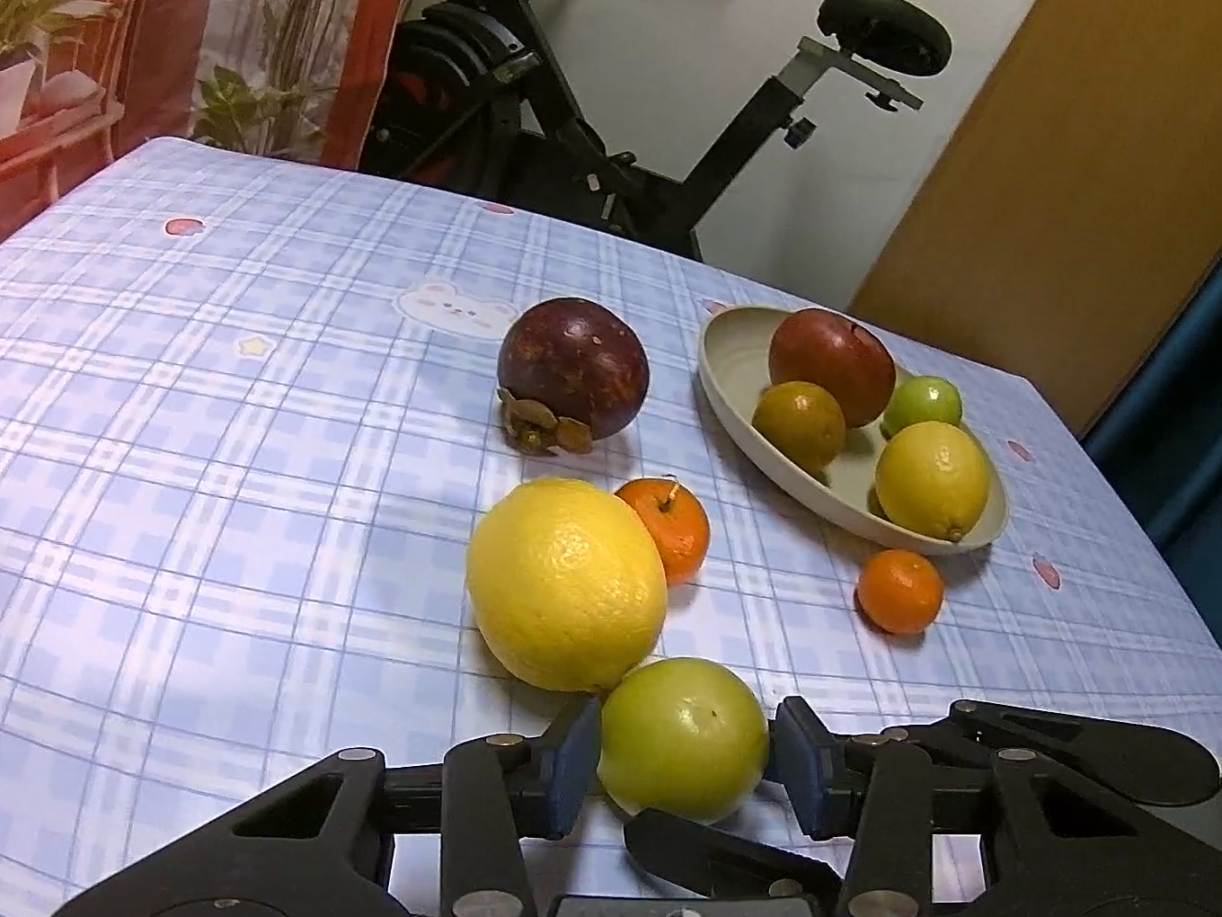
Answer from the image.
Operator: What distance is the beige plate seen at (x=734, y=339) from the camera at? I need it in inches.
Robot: 14.5 inches.
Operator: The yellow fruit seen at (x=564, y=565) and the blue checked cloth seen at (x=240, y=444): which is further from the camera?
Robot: The blue checked cloth.
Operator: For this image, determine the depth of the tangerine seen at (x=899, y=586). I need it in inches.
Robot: 10.2 inches.
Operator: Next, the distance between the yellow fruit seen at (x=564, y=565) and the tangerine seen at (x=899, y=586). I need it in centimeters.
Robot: 15.1 centimeters.
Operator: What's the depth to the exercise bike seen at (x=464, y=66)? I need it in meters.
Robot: 0.879 meters.
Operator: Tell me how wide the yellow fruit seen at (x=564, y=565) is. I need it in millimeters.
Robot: 53 millimeters.
